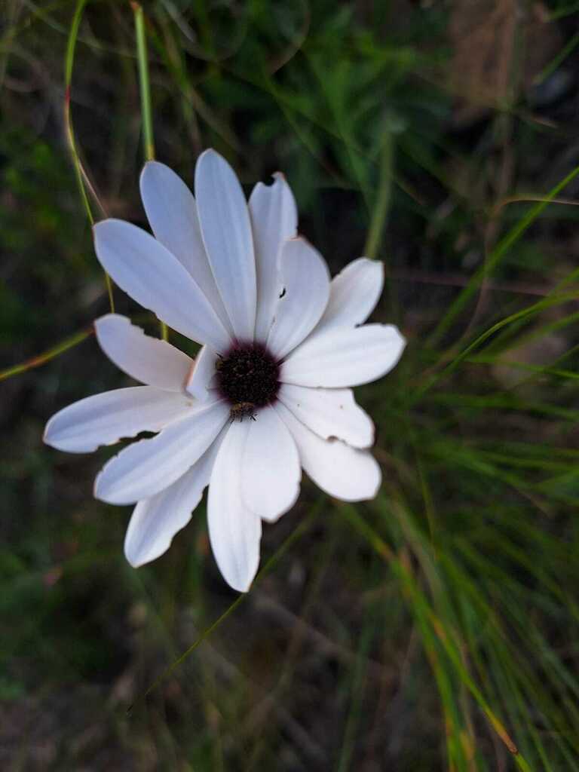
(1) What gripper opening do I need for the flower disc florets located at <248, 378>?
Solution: 1 cm.
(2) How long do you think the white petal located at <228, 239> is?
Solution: 3 cm.
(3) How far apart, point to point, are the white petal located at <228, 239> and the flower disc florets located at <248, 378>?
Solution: 2 cm.
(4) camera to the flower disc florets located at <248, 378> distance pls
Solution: 15 cm.
